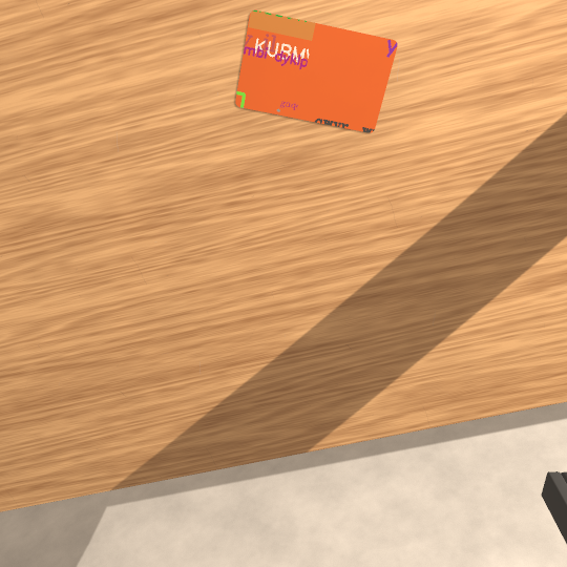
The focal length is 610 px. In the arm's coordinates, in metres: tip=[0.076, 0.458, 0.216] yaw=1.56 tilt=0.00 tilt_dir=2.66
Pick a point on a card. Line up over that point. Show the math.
Card: pixel (314, 71)
Spot straight below the gripper: (267, 116)
Error right in the image ≈ 0.028 m
Error up in the image ≈ 0.025 m
Image right, in the arm's axes = (cos(yaw), sin(yaw)) = (cos(1.56), sin(1.56)) = (0.011, 1.000)
Image up, in the arm's axes = (-sin(yaw), cos(yaw)) = (-1.000, 0.011)
Move = error right × image right + error up × image up = 0.028 × (0.011, 1.000) + 0.025 × (-1.000, 0.011) = (-0.025, 0.028) m
Target = tip + move = (0.076, 0.458) + (-0.025, 0.028) = (0.051, 0.486) m
Length of the move = √((-0.025)² + 0.028²) = 0.038 m
Lined up already (within 0.02 m)? 0.038 ≥ 0.02, so no
